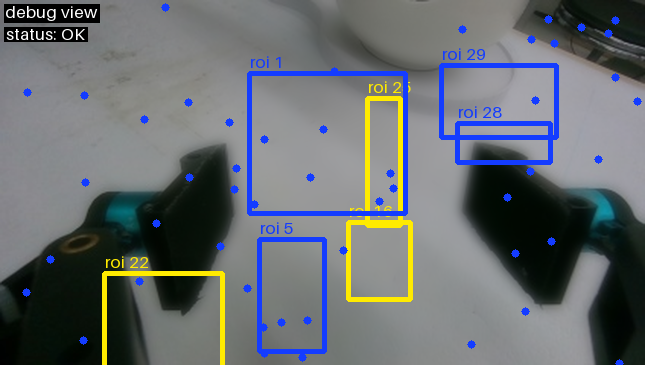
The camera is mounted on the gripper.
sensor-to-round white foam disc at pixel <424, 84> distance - 0.237 m
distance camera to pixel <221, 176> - 0.105 m
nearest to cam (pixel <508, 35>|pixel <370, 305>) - pixel <370, 305>
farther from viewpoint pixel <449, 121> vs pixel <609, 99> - pixel <609, 99>
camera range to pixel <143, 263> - 0.130 m
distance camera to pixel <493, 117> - 0.247 m
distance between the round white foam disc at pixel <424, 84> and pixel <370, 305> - 0.165 m
